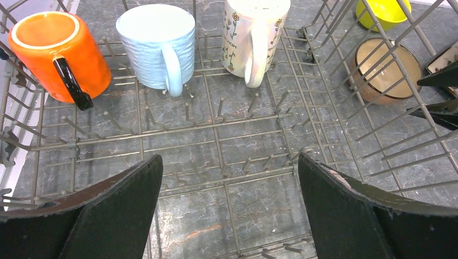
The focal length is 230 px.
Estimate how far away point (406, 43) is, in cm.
53.2
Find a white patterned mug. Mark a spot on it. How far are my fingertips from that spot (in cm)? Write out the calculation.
Where the fingertips would meet: at (229, 159), depth ~ 14.9 cm
White patterned mug: at (255, 17), depth ~ 28.9 cm
Ahead = object depth - fingertip depth = 28.9 - 14.9 = 14.0 cm
Right of the fingertips ~ 3.0 cm
Down from the fingertips ~ -15.9 cm
Straight-line distance = sqrt(ahead**2 + right**2 + down**2) = sqrt(14.0**2 + 3.0**2 + (-15.9)**2) = 21.4 cm
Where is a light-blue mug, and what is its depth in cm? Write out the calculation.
Location: (155, 26)
Edges: (125, 49), (194, 51)
Span in the image = sqrt((194 - 125)**2 + (51 - 49)**2) = 69 px
True span ~ 8.9 cm
Depth = focal length * true span / span in the image = 230 * 8.9 / 69 = 29.7 cm
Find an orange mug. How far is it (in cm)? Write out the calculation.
Location: (53, 44)
Edges: (37, 79), (90, 34)
Span in the image = sqrt((90 - 37)**2 + (79 - 34)**2) = 70 px
True span ~ 8.6 cm
Depth = focal length * true span / span in the image = 230 * 8.6 / 70 = 28.3 cm
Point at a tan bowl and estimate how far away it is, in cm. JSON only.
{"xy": [390, 75], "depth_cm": 45.6}
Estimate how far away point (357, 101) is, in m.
0.46
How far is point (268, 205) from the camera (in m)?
0.36
